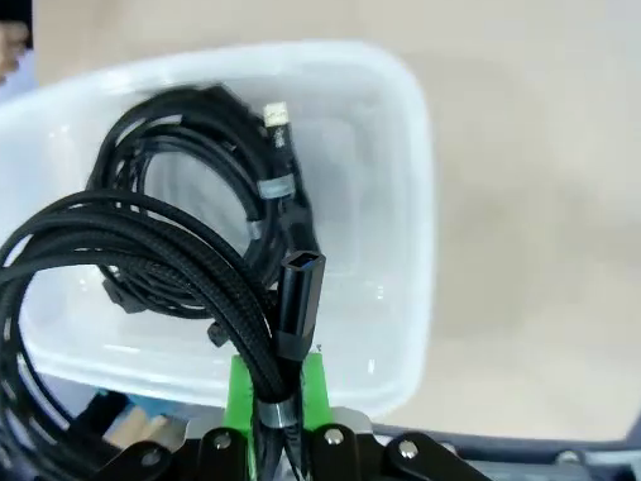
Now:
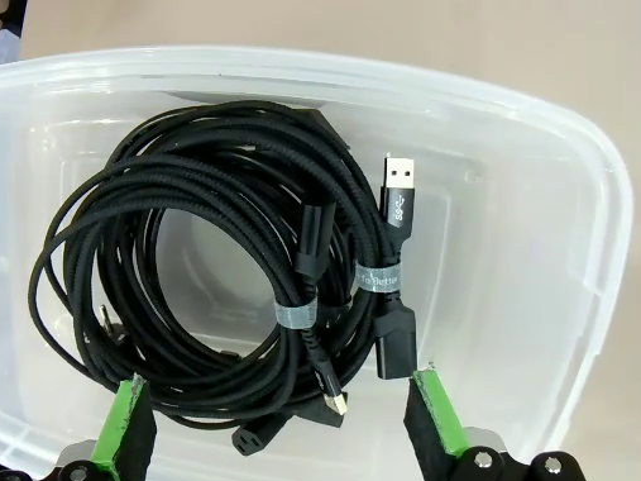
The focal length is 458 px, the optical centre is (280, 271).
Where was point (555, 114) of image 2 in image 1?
[335, 46]
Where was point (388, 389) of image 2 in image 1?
[343, 287]
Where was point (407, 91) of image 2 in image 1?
[232, 62]
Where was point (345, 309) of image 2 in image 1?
[264, 218]
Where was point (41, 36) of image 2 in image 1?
[45, 67]
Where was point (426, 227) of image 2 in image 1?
[339, 149]
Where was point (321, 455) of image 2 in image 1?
hidden
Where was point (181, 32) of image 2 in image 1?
[137, 44]
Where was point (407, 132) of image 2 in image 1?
[308, 80]
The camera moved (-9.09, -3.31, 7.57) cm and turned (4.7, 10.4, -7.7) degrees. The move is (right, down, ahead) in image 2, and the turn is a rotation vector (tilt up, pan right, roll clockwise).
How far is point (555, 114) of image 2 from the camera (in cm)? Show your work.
Match in image 1: (335, 46)
Lens distortion: too large to triangulate
Depth by eye ≈ 12.9 cm
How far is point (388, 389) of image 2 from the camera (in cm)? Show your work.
Match in image 1: (343, 287)
Lens distortion: small
With the camera's turn undone = (343, 287) rotated by (-4.7, -10.4, 7.7) degrees = (255, 327)
Disparity in x = 255 − 388 = -133 px
Pixels from centre = 255 − 280 = -25 px
Depth = (focal length × move right − pixels from centre × move ahead) / disparity = (458 × (-9.09) − (-25) × 7.57) / (-133) = (-4163.22 − (-189.25)) / (-133) = -3973.97 / (-133) = 29.9 cm
